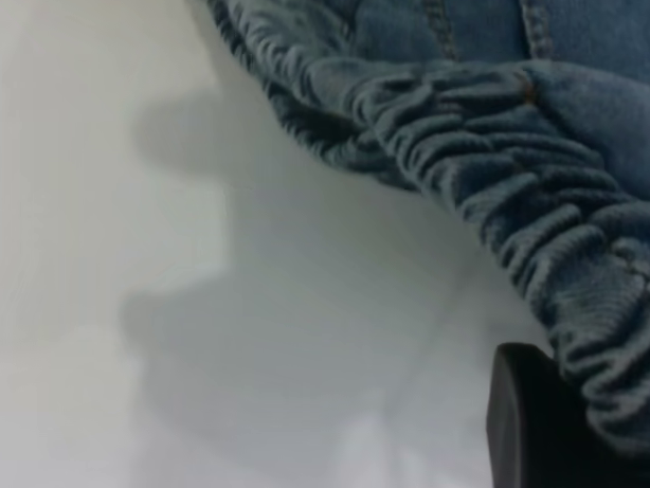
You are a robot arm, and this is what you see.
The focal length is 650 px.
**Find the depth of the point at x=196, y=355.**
10.2 inches

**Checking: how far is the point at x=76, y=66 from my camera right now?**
9.6 inches

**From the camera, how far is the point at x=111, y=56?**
9.7 inches

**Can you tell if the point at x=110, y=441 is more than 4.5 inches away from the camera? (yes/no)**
Yes

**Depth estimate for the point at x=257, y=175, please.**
10.1 inches

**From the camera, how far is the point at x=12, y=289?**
9.6 inches

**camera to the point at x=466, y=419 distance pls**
10.8 inches

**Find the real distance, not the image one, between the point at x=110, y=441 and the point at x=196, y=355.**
1.9 inches

